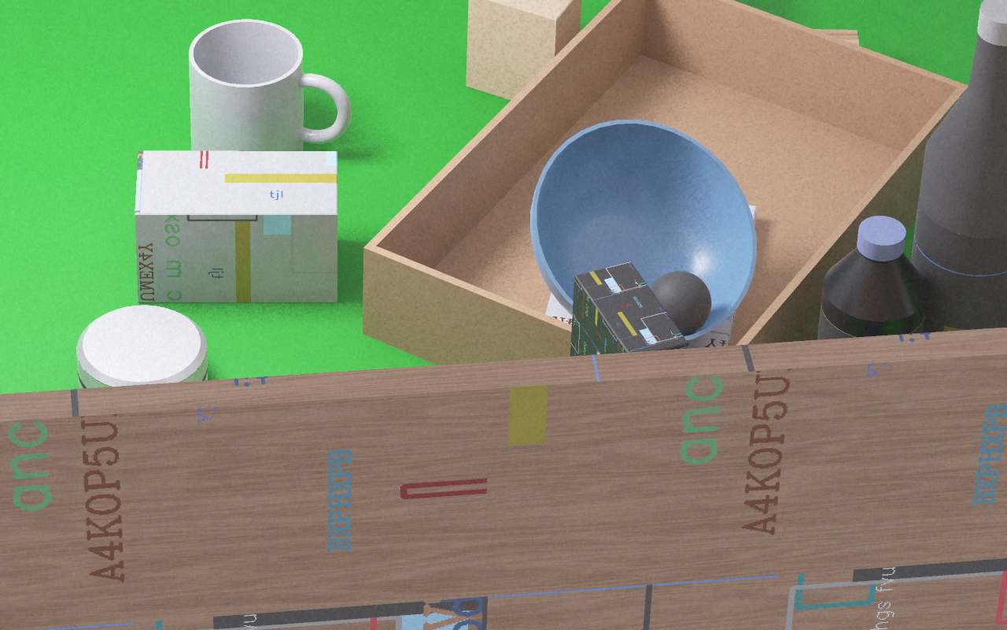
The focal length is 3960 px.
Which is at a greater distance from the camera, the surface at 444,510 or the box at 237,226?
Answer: The box at 237,226.
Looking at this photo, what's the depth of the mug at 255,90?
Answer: 2.73m.
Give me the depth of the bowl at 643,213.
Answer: 2.68m.
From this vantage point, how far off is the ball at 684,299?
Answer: 2.59m.
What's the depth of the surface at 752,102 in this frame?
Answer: 2.86m.
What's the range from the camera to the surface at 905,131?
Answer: 2.81m.
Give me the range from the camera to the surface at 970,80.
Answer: 2.48m.
